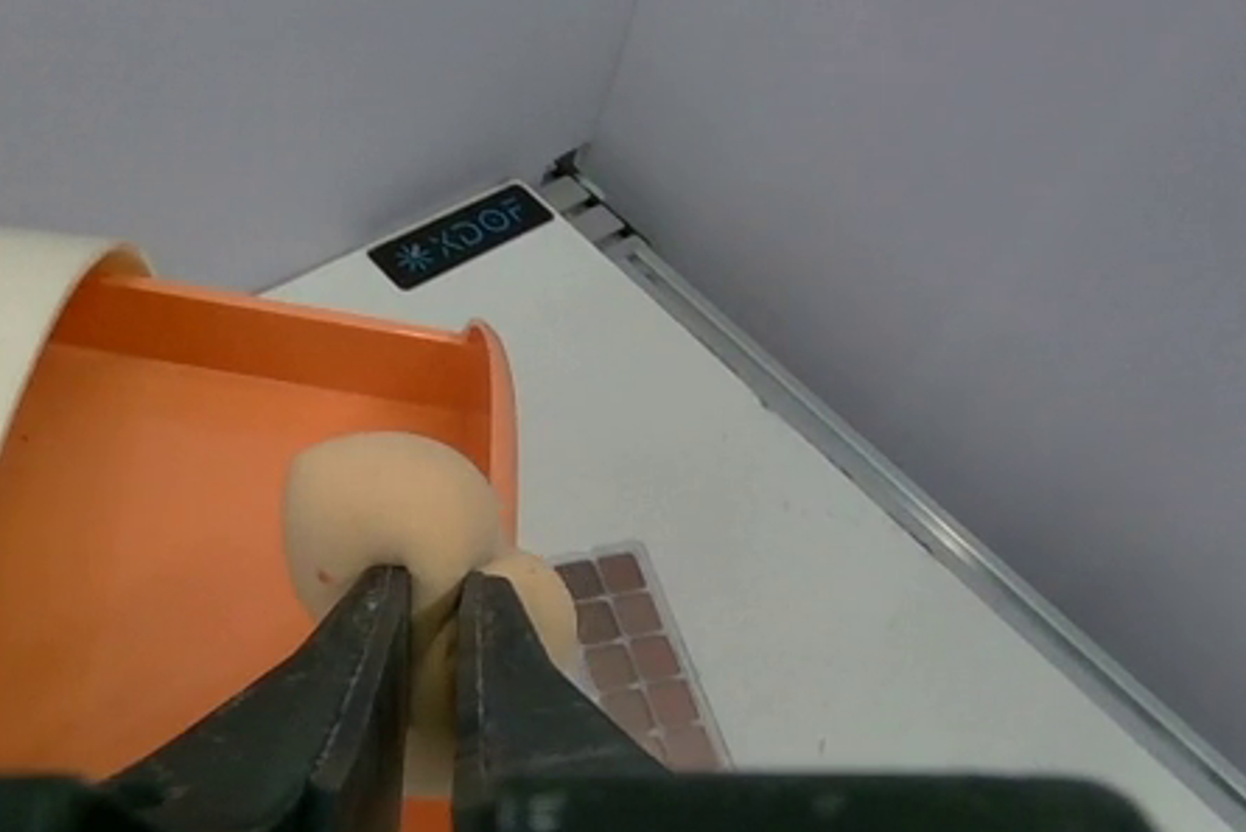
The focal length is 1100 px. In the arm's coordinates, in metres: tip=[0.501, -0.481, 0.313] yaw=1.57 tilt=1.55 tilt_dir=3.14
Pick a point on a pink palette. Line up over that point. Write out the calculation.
Pink palette: at (639, 662)
Spot straight below the gripper: (438, 599)
Gap right in the image ≈ 0.124 m
Gap up in the image ≈ 0.146 m (measured in the arm's xy plane; from this camera angle, the point appears below the landing spot)
Image right, in the arm's axes = (cos(yaw), sin(yaw)) = (cos(1.57), sin(1.57)) = (0.001, 1.000)
Image up, in the arm's axes = (-sin(yaw), cos(yaw)) = (-1.000, 0.001)
Move = gap right × image right + gap up × image up = 0.124 × (0.001, 1.000) + 0.146 × (-1.000, 0.001) = (-0.146, 0.124) m
Target = tip + move = (0.501, -0.481) + (-0.146, 0.124) = (0.355, -0.357) m
Distance to move = √((-0.146)² + 0.124²) = 0.192 m
Lined up before the move (within 0.02 m)? 0.192 ≥ 0.02, so no
